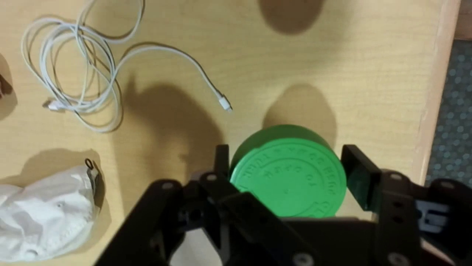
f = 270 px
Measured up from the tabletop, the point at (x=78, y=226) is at 6.5 cm.
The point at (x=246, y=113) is 0.0 cm above the tabletop.
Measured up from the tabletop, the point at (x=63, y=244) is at 7.7 cm.
